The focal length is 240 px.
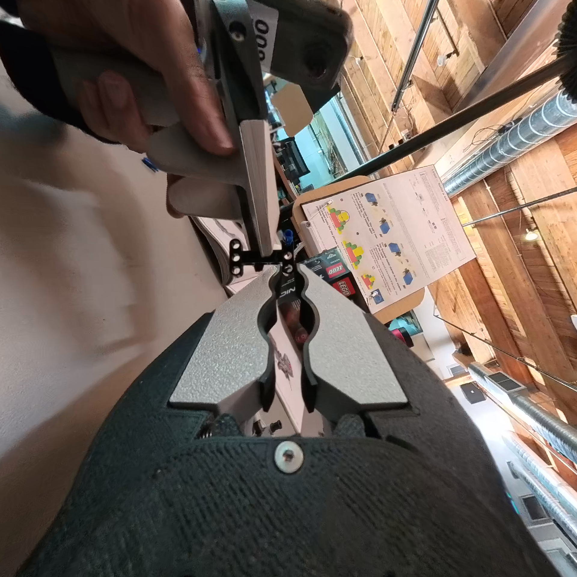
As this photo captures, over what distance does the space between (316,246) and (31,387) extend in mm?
463

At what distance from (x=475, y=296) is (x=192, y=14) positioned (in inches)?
235.23

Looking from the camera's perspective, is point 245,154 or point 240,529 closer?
point 240,529

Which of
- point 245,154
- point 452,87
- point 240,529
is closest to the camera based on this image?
point 240,529

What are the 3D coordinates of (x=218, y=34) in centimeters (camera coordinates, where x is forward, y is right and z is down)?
(11.2, -3.2, -11.7)

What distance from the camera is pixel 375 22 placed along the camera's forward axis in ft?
15.320

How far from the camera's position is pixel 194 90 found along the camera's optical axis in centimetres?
10.9

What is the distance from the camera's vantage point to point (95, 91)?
0.128m

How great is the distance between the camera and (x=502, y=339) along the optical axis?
4.642 metres

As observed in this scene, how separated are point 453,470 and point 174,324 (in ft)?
0.562

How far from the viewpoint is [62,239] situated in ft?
0.415

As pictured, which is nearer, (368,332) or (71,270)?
(368,332)

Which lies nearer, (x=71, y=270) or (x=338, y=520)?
(x=338, y=520)

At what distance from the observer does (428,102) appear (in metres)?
3.892

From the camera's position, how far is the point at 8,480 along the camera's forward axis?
77 millimetres

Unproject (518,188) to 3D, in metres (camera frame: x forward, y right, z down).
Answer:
(3.282, 3.115, -1.355)

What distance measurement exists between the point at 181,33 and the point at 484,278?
603.8cm

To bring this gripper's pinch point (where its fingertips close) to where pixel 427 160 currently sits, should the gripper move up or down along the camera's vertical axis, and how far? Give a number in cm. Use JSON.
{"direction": "up", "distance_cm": 207.3}

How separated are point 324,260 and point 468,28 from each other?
158.68 inches

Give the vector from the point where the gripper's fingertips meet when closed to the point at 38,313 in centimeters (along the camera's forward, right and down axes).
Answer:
(-5.0, -10.6, 2.5)

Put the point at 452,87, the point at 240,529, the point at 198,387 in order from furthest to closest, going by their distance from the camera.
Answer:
1. the point at 452,87
2. the point at 198,387
3. the point at 240,529

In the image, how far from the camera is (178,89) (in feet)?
0.359

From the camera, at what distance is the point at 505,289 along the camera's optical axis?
3.865m

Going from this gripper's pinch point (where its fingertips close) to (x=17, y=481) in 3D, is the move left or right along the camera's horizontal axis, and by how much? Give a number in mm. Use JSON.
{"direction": "left", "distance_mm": 88}

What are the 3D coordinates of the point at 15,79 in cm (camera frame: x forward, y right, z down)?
(12.2, -13.7, -10.5)

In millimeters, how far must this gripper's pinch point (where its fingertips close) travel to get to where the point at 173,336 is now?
95

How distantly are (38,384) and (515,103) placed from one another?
135.43 inches
